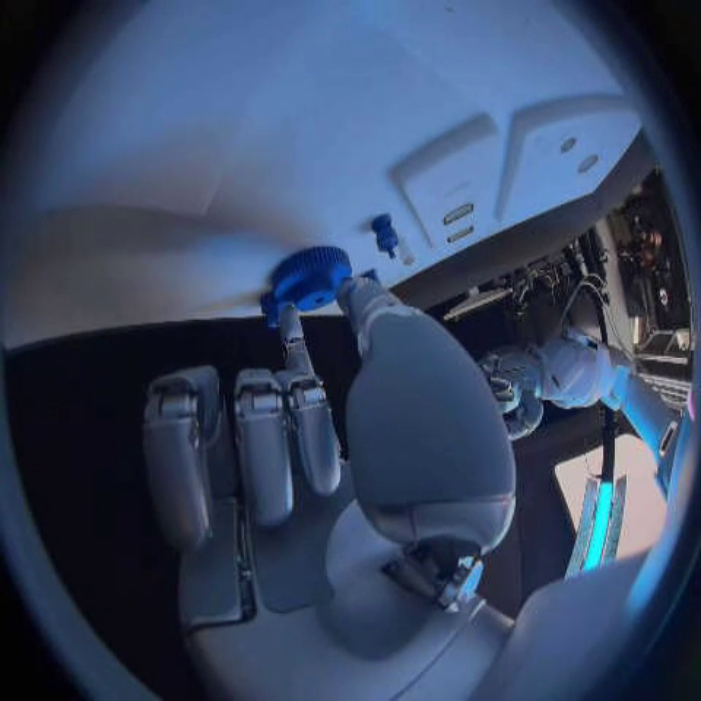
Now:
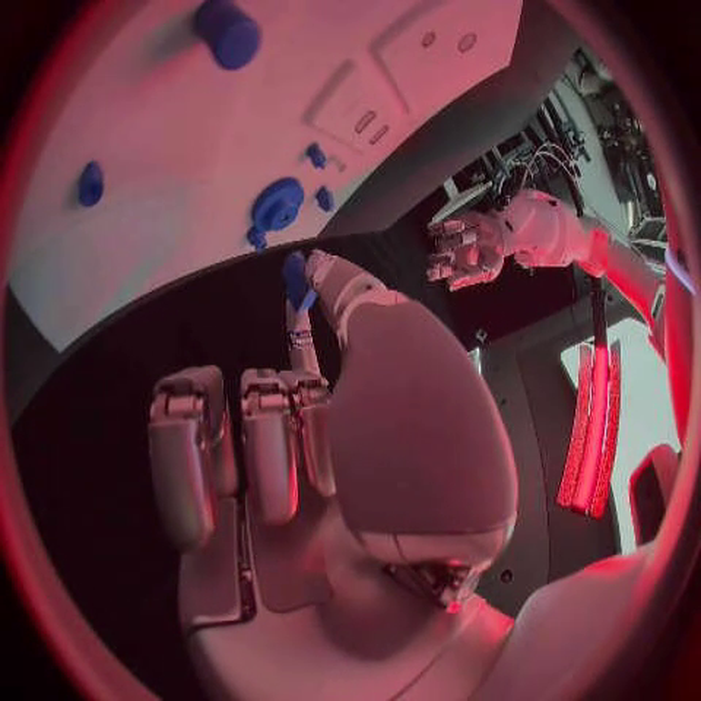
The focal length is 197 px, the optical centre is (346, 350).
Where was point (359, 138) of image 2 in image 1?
[442, 231]
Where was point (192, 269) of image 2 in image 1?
[178, 317]
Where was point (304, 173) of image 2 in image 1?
[359, 248]
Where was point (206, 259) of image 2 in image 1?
[200, 312]
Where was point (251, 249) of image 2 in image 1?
[263, 315]
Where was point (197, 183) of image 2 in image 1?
[192, 206]
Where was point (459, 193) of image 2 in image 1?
[479, 293]
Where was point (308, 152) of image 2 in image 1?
[376, 224]
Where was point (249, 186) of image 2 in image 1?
[280, 240]
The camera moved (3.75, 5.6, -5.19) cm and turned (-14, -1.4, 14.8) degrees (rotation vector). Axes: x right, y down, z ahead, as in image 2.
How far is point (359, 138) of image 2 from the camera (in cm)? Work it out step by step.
Match in image 1: (442, 231)
Lens distortion: too large to triangulate
Depth: about 15.7 cm
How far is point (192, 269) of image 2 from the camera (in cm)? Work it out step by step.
Match in image 1: (178, 317)
Lens distortion: too large to triangulate
Depth: about 17.1 cm
